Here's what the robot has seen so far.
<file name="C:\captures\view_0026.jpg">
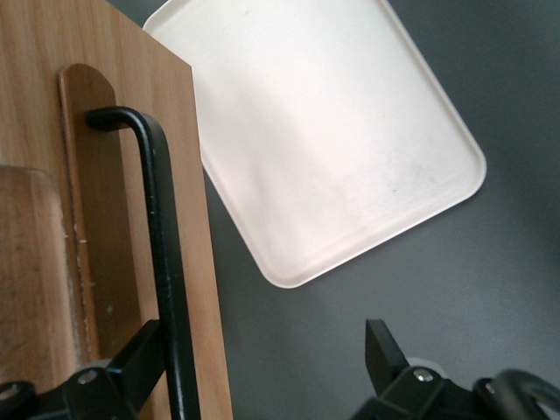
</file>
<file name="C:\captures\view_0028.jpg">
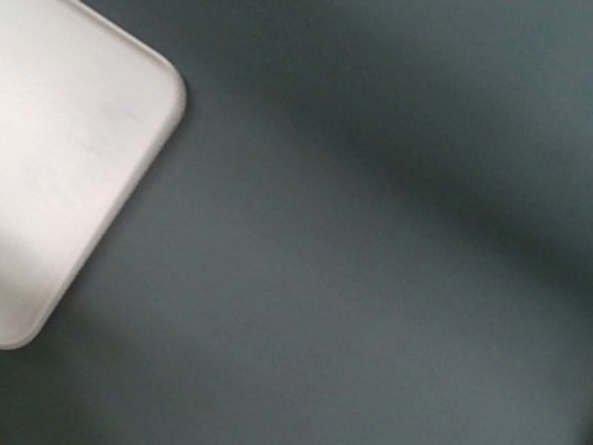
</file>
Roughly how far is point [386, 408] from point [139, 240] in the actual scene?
23.4 cm.
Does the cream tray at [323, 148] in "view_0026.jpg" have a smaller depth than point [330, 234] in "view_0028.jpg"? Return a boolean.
True
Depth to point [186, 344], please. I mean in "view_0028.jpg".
56.4 cm.
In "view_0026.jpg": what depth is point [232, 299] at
42.6 cm.
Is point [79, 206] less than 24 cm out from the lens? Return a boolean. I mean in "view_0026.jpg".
True
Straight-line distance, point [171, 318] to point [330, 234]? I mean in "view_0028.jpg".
14.2 cm.
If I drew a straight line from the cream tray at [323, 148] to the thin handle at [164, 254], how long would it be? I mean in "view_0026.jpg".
28.2 cm.
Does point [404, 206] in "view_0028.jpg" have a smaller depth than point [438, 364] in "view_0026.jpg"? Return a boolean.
False
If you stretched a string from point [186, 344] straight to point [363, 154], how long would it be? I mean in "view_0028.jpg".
20.3 cm.
